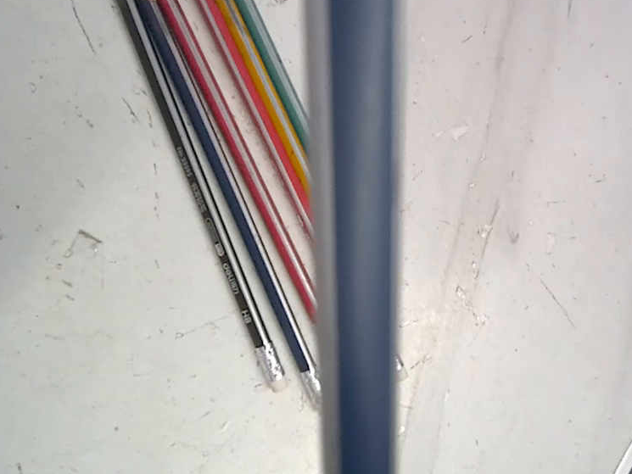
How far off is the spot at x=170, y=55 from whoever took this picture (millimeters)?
230 mm

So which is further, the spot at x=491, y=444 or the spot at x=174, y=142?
the spot at x=491, y=444

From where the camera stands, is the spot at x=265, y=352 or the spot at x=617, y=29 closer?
the spot at x=265, y=352

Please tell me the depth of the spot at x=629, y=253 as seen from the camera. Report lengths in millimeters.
303 mm

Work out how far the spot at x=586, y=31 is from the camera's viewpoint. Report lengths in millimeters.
301 mm

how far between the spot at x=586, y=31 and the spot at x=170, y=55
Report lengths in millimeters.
219 mm

